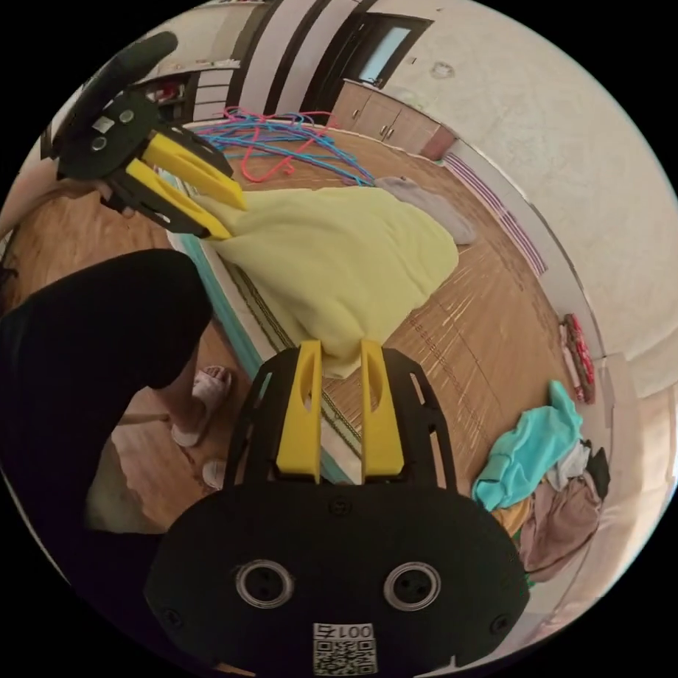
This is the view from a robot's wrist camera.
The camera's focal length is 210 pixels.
Question: How far away from the viewer does the surface at (440, 198) sit? A rough figure will do. Tell me briefly.
Answer: The surface at (440, 198) sits 59 cm from the camera.

Question: What depth would a depth sensor at the camera report for the surface at (388, 435)? A rough figure will do. Use a full sentence.
Answer: Relative to the camera, the surface at (388, 435) sits at a depth of 7 cm.

Question: the surface at (379, 445) or the surface at (347, 441) nearer to camera
Use a full sentence.
Answer: Out of the surface at (379, 445) and the surface at (347, 441), closest to the camera is the surface at (379, 445).

Question: Does the gap between the lens and the surface at (413, 456) exceed 3 cm? Reply YES or NO.
Answer: YES.

Question: How far is the surface at (347, 441) from the surface at (379, 445)? A rough figure will do. Use a full sentence.
Answer: In the real scene, the surface at (347, 441) and the surface at (379, 445) are separated by 15 cm, point to point.

Question: which one closer to camera, the surface at (379, 186) or the surface at (462, 191)? Use a full sentence.
Answer: Of the surface at (379, 186) and the surface at (462, 191), the shallower in depth is the surface at (379, 186).

Question: Distance between the surface at (413, 456) and the surface at (388, 435) please
A rough figure will do. Use a full sentence.
Answer: A string stretched from the surface at (413, 456) to the surface at (388, 435) would measure 1 cm.

Question: Measure how far the surface at (440, 198) and the surface at (462, 191) are from each other. A rough figure will do. Use a full sentence.
Answer: From the surface at (440, 198) to the surface at (462, 191) it is 104 cm.

